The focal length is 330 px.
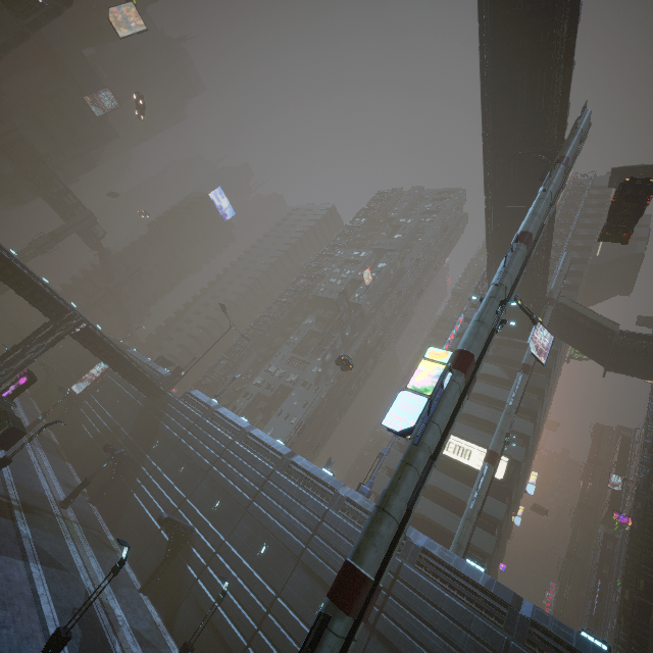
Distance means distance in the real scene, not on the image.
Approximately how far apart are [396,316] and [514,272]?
158ft

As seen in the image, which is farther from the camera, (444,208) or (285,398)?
(444,208)

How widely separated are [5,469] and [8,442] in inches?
243

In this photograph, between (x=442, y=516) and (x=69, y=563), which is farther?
(x=442, y=516)

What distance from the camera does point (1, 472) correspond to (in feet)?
81.4

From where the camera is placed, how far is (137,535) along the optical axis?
2797 centimetres

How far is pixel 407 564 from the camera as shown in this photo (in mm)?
20266

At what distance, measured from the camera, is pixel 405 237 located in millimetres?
69875

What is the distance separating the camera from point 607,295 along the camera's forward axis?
55.2 m

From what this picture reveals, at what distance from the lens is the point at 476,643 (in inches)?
657

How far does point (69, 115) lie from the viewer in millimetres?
72188

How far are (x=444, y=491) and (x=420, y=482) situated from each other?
80.4 ft

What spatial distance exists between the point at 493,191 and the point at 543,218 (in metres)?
12.1

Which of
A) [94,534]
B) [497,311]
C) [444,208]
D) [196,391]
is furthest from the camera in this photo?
[444,208]

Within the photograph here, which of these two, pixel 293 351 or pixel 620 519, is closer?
pixel 620 519

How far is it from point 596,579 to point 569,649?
35.4 m

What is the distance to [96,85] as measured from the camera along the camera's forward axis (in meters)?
76.8

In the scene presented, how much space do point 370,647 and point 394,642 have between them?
4.65 feet

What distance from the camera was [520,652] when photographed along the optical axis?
16.0 m

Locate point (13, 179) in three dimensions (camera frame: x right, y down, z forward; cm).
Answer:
(-6537, -3082, 6825)

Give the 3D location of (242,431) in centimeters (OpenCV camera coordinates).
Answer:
(-831, 1032, 3222)

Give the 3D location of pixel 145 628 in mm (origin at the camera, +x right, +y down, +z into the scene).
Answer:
(-11432, 19031, 20609)

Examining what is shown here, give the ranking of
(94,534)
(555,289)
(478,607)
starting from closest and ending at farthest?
1. (478,607)
2. (94,534)
3. (555,289)
